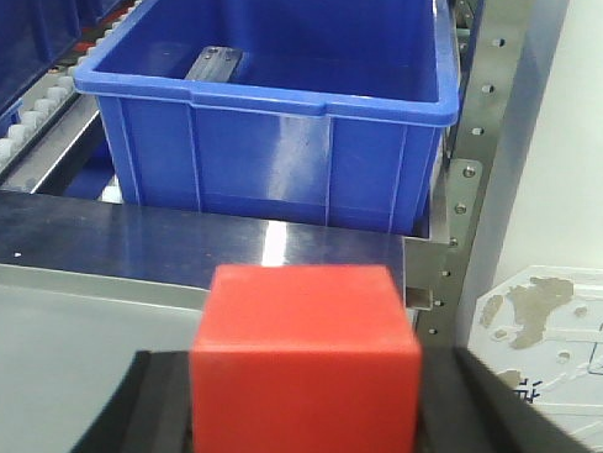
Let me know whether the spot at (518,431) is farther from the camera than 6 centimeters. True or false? true
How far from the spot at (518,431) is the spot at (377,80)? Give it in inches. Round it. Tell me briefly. Taking depth into account, the spot at (377,80) and the spot at (518,431) are 35 inches apart.
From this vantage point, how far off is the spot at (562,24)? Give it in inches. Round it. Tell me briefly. The distance between the lens and the spot at (562,24) is 28 inches.
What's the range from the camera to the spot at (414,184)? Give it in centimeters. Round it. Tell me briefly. Seen from the camera, the spot at (414,184) lies at a depth of 59 centimeters.
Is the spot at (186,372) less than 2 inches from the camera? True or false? false
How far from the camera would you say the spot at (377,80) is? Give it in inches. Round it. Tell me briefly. Seen from the camera, the spot at (377,80) lies at a depth of 36 inches.
